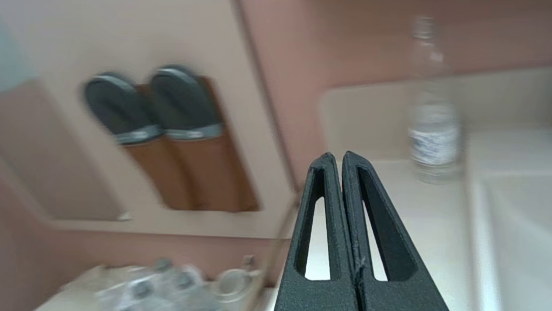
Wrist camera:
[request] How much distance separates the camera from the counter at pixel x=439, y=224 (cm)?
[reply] 45.5
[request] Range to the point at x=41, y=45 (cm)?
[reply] 68.0
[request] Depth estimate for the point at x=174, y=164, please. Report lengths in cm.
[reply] 70.4
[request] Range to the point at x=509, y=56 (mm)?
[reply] 478
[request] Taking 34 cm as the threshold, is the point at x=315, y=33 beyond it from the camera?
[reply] Yes
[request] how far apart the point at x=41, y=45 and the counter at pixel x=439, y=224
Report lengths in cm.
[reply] 69.8
